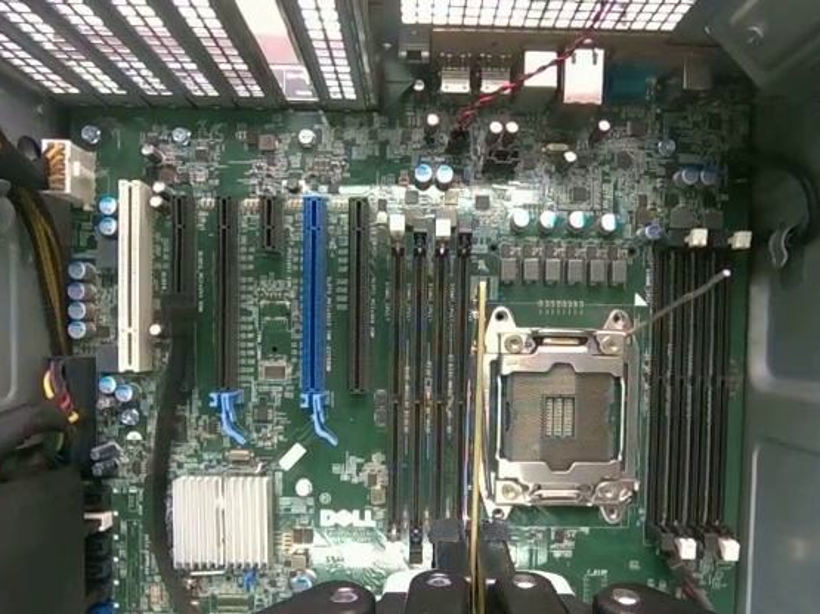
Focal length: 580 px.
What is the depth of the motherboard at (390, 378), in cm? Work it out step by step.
Actual size ~ 30.3 cm
Edges: (100, 390), (742, 365)
Apparent size = sqrt((742 - 100)**2 + (390 - 365)**2) = 642 px
Depth = focal length * actual size / apparent size = 580 * 30.3 / 642 = 27.4 cm
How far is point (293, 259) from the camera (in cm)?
27.4
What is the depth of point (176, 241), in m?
0.26
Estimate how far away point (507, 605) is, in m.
0.10
